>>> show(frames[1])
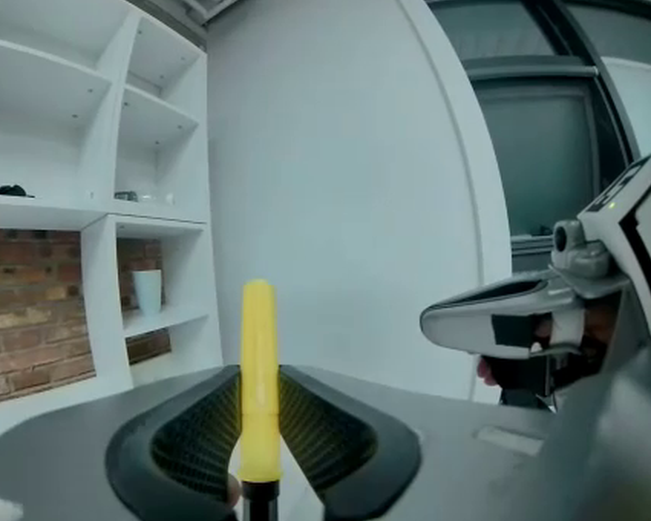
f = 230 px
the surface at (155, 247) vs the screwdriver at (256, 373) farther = the surface at (155, 247)
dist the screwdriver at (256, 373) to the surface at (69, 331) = 76 centimeters
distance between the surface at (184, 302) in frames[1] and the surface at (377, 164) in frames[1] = 79 centimeters
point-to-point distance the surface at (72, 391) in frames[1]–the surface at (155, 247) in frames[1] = 56 centimeters
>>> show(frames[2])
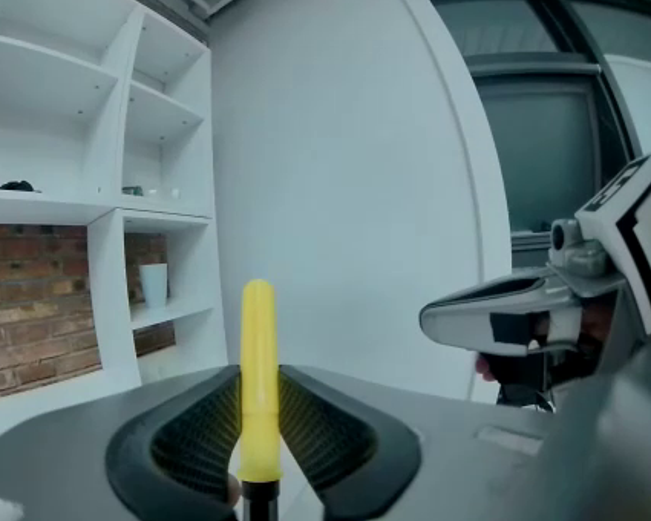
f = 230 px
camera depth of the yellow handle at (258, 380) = 10 centimeters
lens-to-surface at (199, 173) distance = 59 centimeters
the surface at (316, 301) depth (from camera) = 88 centimeters
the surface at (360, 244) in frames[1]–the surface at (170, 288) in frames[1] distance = 66 centimeters
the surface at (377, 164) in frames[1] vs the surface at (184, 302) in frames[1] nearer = the surface at (184, 302) in frames[1]
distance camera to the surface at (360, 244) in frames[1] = 81 centimeters
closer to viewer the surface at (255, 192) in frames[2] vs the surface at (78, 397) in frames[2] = the surface at (78, 397) in frames[2]
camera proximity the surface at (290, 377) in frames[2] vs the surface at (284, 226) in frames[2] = the surface at (290, 377) in frames[2]
